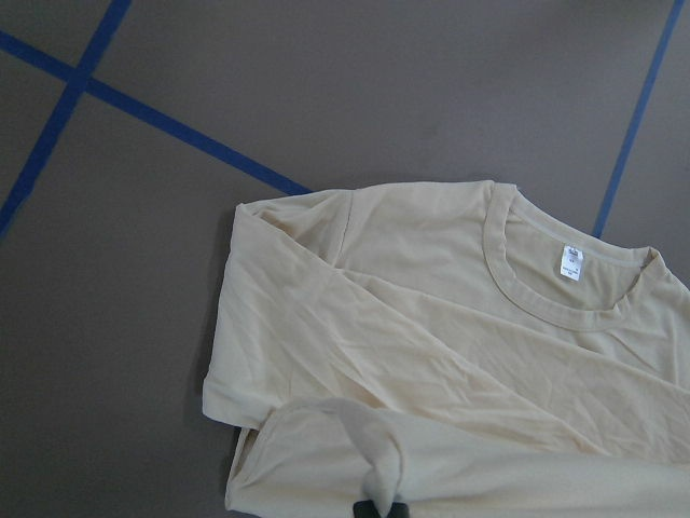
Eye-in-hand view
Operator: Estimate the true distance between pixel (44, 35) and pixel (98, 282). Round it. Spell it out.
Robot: Fifteen centimetres
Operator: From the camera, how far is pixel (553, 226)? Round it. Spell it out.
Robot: Forty-one centimetres
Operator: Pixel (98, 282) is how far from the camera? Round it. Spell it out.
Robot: Thirty-one centimetres
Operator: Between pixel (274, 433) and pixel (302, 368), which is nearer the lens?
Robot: Pixel (274, 433)
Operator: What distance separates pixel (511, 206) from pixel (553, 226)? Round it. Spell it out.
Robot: Four centimetres
